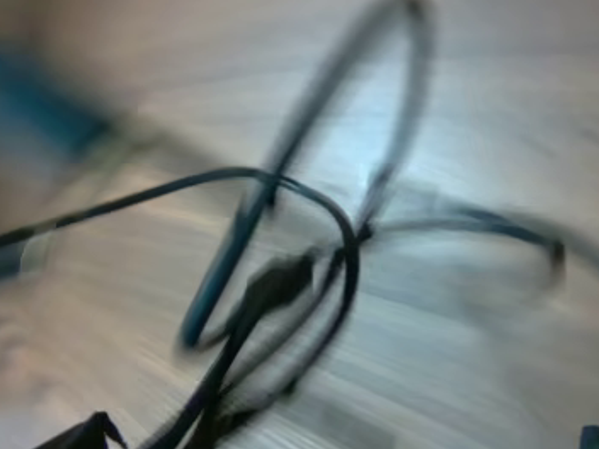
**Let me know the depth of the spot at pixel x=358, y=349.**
387 millimetres.

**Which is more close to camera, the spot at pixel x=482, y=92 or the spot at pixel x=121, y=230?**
The spot at pixel x=482, y=92.

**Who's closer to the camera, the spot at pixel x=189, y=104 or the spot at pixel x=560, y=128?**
The spot at pixel x=560, y=128.

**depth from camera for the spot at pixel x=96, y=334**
643 millimetres.

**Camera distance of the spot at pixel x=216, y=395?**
484 millimetres.

